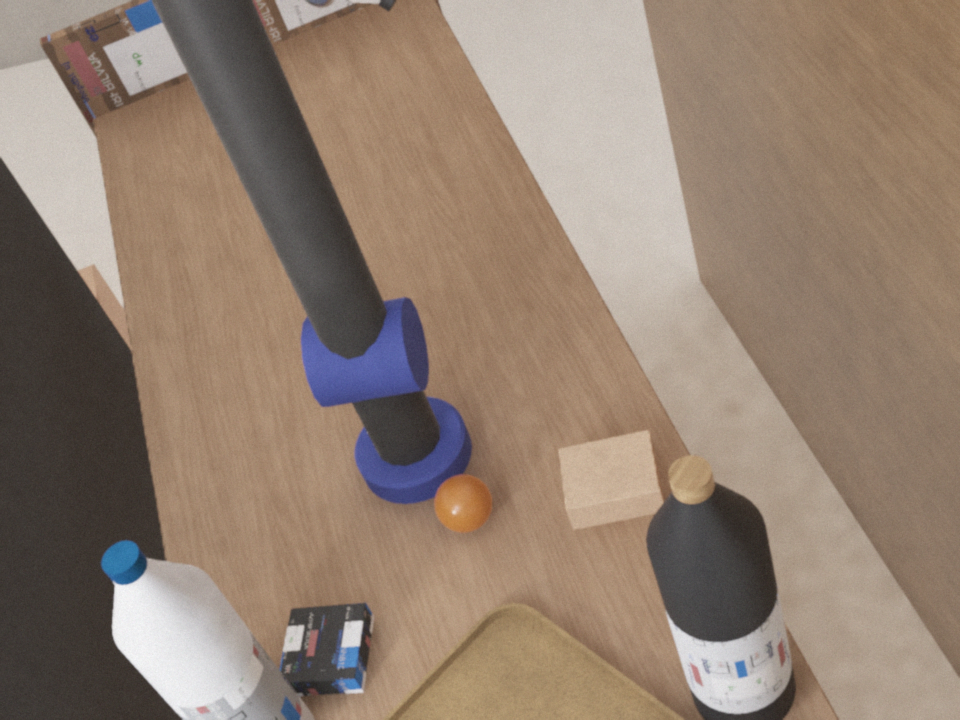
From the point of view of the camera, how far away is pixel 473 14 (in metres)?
3.494

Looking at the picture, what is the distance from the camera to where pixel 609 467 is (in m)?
1.307

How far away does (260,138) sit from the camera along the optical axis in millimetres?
1080

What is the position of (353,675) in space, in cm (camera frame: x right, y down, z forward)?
(-11.5, 28.8, 123.7)

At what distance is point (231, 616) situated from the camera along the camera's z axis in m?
1.097

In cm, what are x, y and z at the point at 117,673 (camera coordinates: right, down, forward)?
(-43.2, 37.3, 161.5)

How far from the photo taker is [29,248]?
1.998 meters

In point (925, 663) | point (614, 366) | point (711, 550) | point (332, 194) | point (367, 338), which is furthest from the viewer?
point (925, 663)

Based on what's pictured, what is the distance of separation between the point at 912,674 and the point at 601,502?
96.9cm

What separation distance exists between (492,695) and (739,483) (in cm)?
119.8

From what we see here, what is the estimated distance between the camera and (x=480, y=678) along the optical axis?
1.228m

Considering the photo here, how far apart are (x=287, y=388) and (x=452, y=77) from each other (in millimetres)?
556

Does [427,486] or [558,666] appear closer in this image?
[558,666]

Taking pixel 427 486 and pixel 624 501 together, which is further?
pixel 427 486

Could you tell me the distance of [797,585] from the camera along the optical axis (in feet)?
7.116

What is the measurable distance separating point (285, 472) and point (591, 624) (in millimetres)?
401

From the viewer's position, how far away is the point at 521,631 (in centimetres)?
124.9
